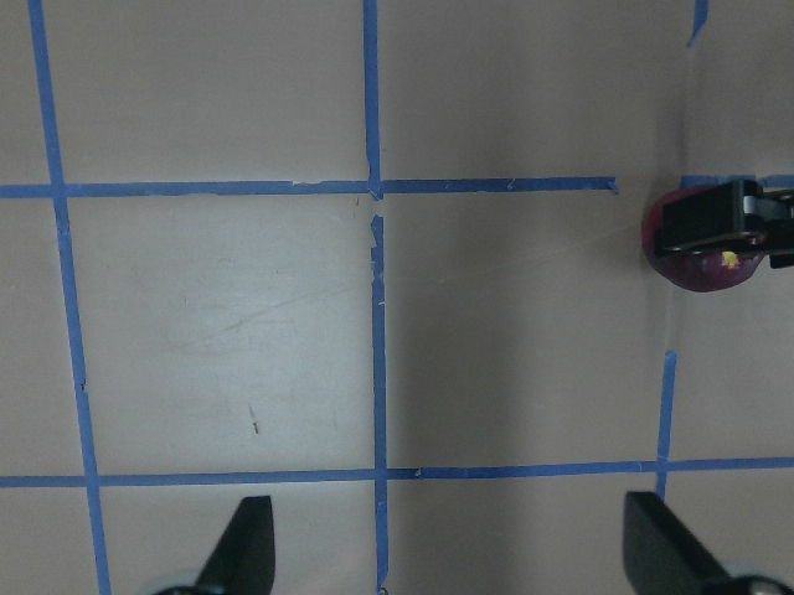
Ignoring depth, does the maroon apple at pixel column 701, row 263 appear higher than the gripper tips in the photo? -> Yes
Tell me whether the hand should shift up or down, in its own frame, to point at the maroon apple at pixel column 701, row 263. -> Up
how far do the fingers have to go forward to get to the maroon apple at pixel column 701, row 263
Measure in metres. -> Approx. 0.235 m
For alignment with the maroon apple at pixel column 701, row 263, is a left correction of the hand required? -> No
